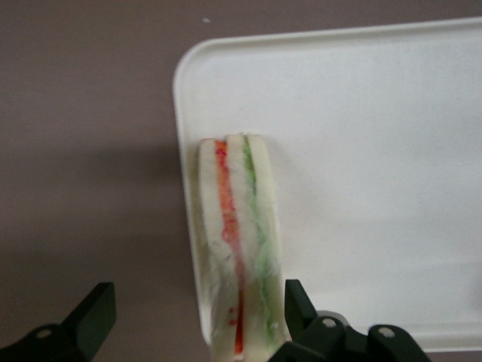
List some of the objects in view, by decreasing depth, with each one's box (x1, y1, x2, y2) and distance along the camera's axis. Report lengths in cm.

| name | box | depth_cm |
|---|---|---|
| white rectangular tray | [174, 18, 482, 351] | 22.5 |
| wrapped sandwich | [199, 134, 288, 362] | 17.4 |

